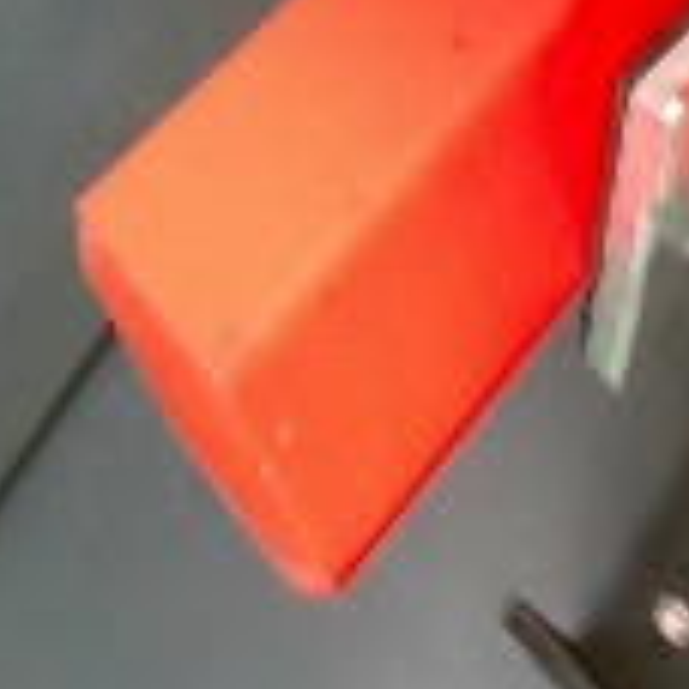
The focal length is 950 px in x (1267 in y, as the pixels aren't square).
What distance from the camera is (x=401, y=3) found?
0.121 m

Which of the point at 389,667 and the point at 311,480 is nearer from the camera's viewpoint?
the point at 311,480

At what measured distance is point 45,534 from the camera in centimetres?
40.0

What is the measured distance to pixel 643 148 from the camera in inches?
4.28

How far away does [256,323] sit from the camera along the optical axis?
10.0 centimetres

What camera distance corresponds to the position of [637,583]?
28.8 cm

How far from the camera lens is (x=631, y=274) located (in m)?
0.121

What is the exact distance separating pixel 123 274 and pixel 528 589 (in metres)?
0.228

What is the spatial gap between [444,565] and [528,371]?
0.192 ft

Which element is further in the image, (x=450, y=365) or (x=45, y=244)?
(x=45, y=244)

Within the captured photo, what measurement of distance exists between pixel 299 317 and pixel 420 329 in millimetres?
19

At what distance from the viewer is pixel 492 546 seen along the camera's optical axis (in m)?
0.318

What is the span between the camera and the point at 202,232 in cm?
10.7

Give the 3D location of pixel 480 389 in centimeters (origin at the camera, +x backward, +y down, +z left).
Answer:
(-12.7, 0.5, -1.9)

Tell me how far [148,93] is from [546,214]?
292 millimetres

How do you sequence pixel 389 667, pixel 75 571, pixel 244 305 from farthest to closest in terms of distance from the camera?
pixel 75 571
pixel 389 667
pixel 244 305

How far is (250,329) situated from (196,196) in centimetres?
1.7

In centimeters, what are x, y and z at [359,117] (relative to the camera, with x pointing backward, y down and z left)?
(-11.2, -2.0, -0.2)

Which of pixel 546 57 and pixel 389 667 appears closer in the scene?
pixel 546 57

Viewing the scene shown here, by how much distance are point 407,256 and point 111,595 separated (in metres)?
0.297

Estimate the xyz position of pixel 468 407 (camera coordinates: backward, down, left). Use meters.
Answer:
(-0.127, 0.006, -0.017)

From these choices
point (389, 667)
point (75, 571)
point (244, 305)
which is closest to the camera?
point (244, 305)

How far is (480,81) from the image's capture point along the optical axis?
0.112 metres
